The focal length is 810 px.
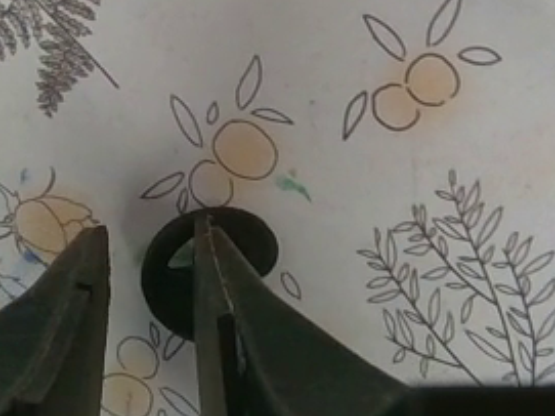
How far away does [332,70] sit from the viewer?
150 mm

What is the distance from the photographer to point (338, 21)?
0.15m

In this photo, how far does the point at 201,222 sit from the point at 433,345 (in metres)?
0.05

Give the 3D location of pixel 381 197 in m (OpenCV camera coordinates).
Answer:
(0.019, -0.002, 0.156)

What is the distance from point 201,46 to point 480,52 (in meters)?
0.05

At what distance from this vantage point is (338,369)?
86 millimetres

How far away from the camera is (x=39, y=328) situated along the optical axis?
0.306ft

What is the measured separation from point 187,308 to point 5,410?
9.9cm

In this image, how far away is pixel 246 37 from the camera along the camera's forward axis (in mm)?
150

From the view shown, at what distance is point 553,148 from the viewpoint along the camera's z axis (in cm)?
15.0

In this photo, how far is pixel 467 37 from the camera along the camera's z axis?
0.479 feet

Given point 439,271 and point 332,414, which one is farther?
point 439,271

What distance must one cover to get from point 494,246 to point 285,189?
0.04m

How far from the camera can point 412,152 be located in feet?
0.50

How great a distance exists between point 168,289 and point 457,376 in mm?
58

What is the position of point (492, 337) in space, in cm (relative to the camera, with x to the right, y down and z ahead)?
(4.0, 2.4, 16.1)

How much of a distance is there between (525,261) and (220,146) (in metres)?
0.06

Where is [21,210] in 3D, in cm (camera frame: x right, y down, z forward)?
(-5.4, 0.1, 16.5)

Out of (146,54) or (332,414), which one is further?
(146,54)

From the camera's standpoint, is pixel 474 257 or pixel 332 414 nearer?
pixel 332 414

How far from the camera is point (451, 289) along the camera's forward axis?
0.522 feet
